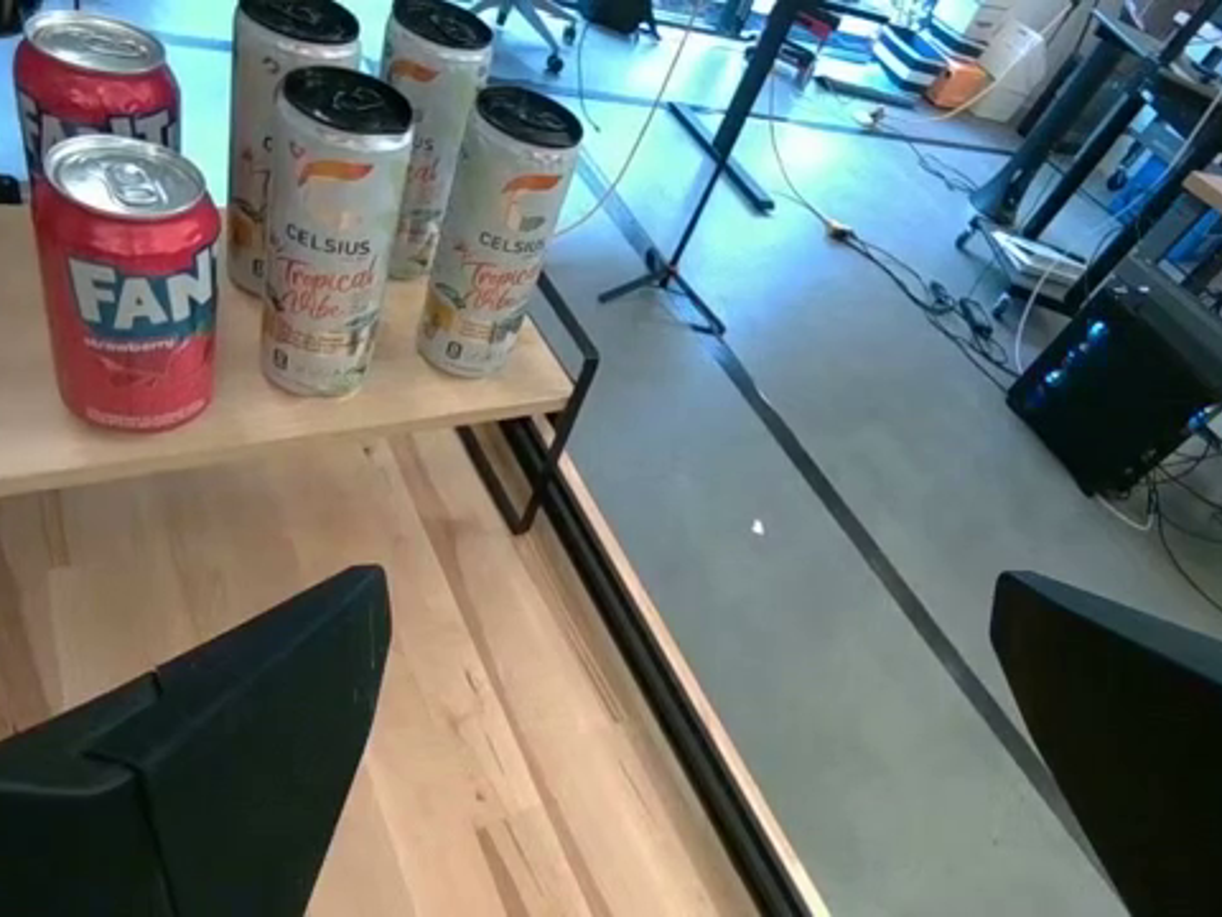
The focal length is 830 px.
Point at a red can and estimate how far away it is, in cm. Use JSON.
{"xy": [95, 87], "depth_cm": 35.9}
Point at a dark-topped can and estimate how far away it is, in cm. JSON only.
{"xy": [344, 113], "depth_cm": 34.1}
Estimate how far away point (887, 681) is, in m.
1.82
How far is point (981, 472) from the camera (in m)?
2.51
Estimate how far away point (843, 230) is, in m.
3.34
